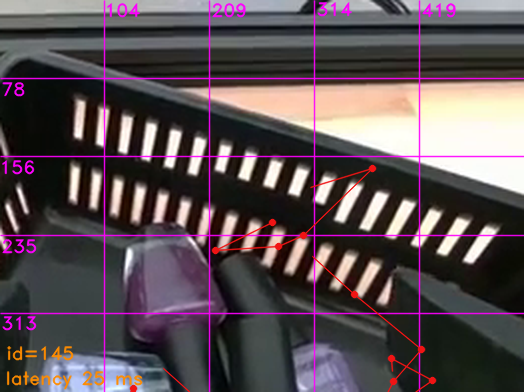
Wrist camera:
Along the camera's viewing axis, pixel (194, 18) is 0.247 metres out.
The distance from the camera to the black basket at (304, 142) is 0.165 metres.
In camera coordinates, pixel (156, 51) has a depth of 0.233 metres.
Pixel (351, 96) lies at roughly 0.265 metres from the camera.
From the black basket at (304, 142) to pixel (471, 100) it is 0.138 metres.
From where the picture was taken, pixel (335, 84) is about 0.268 metres away.
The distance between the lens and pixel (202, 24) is 0.245 metres.
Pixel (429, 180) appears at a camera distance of 0.165 metres.
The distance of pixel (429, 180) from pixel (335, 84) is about 0.111 metres.
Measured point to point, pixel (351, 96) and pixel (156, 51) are 0.081 metres apart.
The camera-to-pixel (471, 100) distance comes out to 0.278 metres.
